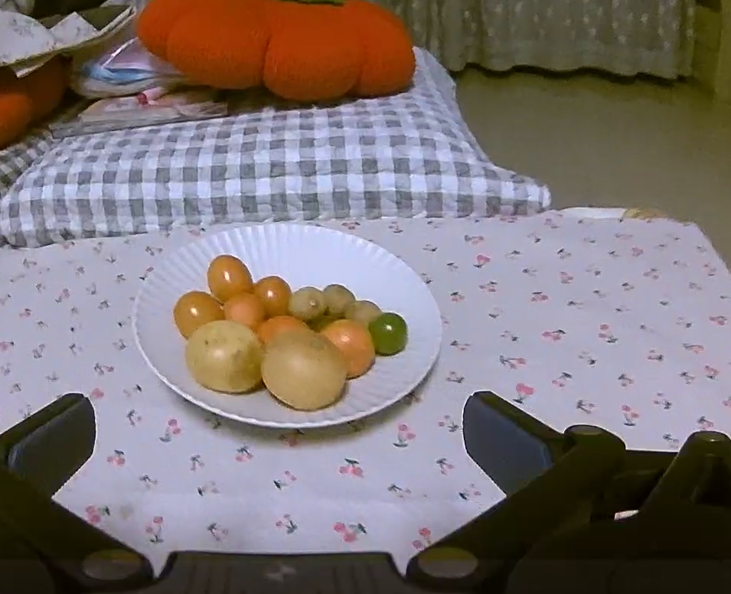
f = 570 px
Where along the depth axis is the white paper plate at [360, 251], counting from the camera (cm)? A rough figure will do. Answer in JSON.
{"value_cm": 46}
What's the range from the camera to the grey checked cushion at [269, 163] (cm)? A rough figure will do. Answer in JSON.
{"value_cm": 55}
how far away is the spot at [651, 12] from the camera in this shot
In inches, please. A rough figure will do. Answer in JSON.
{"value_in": 72}
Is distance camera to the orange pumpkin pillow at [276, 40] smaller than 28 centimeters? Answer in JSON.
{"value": false}
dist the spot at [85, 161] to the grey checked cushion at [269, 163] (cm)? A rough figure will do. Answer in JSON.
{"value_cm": 22}
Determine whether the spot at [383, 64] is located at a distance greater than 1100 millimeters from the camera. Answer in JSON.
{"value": false}
